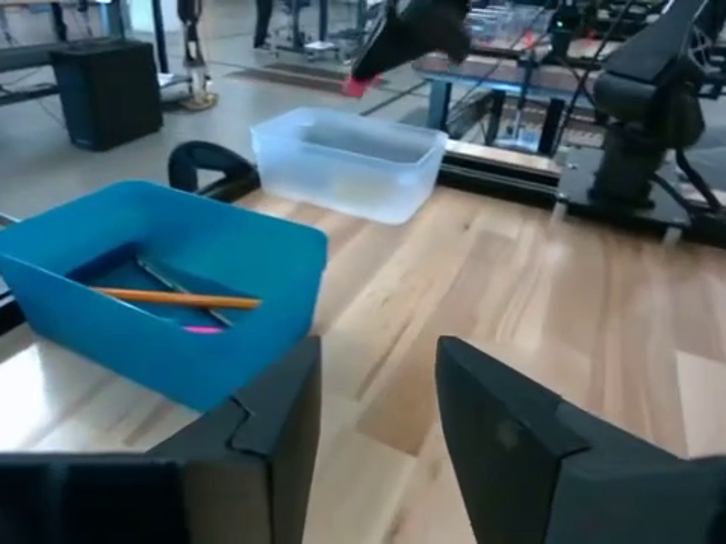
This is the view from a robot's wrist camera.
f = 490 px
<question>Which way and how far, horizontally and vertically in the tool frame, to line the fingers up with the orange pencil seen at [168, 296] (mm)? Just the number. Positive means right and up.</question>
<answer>-133, -75</answer>
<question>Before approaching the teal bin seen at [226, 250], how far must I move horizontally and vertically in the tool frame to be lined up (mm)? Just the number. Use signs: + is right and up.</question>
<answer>-99, -52</answer>
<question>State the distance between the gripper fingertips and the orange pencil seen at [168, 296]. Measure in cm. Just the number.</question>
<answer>26.8</answer>
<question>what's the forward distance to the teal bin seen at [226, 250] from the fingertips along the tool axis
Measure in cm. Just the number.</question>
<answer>25.8</answer>
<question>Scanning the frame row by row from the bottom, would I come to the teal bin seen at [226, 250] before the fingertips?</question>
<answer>no</answer>
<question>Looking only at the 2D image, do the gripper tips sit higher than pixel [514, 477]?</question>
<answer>yes</answer>
